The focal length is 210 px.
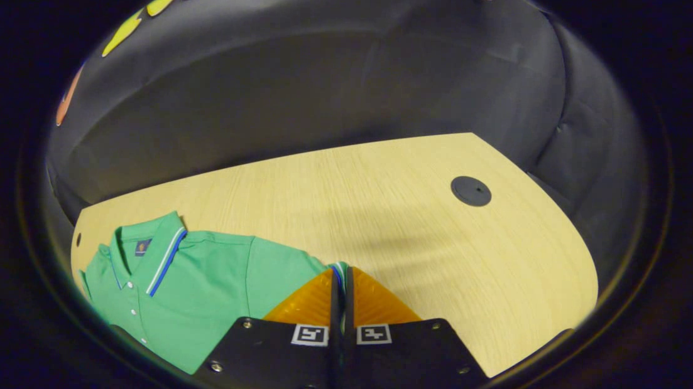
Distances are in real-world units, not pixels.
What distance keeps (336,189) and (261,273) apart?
0.12m

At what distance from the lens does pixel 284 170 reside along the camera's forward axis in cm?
23.5

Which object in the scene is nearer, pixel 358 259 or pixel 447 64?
pixel 358 259

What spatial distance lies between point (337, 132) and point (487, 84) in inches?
11.47

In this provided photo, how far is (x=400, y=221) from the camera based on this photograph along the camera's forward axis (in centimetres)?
17.5

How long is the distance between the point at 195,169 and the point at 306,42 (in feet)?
0.84

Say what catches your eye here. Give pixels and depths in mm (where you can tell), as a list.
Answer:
- table (378, 209): 187 mm
- round black cap (470, 190): 198 mm
- sleeve (338, 268)
- shirt (202, 284): 130 mm

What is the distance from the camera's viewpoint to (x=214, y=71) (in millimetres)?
150

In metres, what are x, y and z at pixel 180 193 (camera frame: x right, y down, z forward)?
(-0.232, 0.001, 0.211)

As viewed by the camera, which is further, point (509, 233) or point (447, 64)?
point (447, 64)

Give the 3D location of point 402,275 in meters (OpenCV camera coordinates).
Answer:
(0.042, 0.069, 0.137)

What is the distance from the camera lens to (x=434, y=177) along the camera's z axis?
0.711 feet

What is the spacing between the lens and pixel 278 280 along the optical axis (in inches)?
5.59

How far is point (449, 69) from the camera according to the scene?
21.6cm

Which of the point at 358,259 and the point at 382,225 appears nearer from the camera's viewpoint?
the point at 358,259

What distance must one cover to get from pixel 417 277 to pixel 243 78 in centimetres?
28.3

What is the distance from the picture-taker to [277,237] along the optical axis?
0.17 m

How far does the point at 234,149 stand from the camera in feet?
0.81
